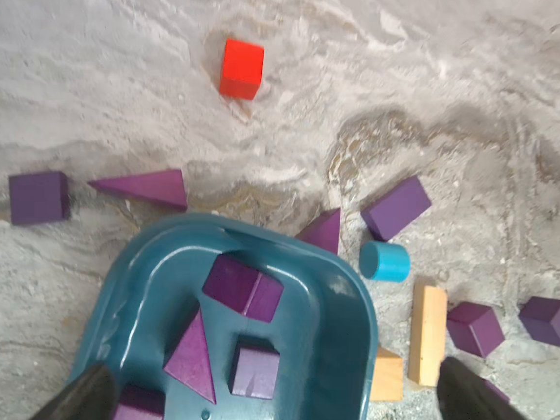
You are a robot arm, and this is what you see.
The gripper's remaining advance to be level with the purple brick @ (402,205) is 7.2 in.
To line the gripper up with the purple brick @ (402,205), it needs to move 4.3 in right.
In the left-right direction, the purple cube @ (551,323) is displaced from the claw by 9.7 in right.
Along the camera's viewing axis, the purple cube @ (551,323) is 11.5 in out.
